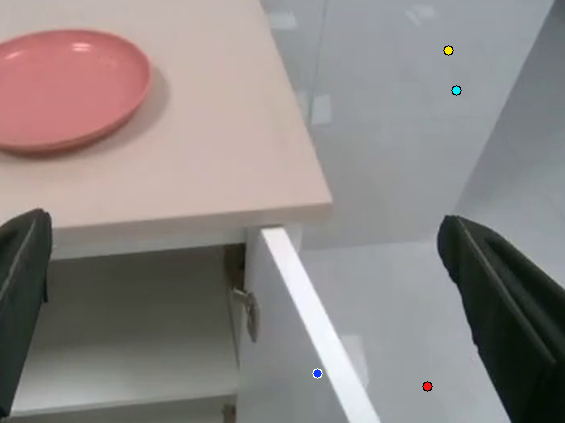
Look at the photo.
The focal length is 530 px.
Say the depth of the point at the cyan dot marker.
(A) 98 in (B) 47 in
(B)
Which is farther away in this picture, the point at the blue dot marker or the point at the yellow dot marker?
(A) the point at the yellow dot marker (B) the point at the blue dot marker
(A)
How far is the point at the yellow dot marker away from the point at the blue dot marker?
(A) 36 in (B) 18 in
(A)
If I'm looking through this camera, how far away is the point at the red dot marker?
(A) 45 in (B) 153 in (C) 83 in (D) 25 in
(A)
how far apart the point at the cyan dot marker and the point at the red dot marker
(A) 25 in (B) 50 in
(A)
